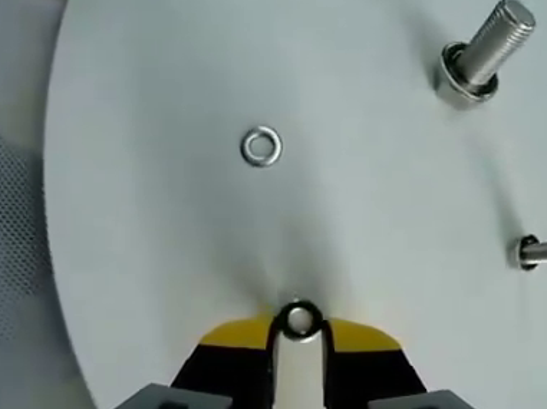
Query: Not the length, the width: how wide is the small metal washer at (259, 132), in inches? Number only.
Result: 0.7
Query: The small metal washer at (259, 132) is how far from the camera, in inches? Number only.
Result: 5.4
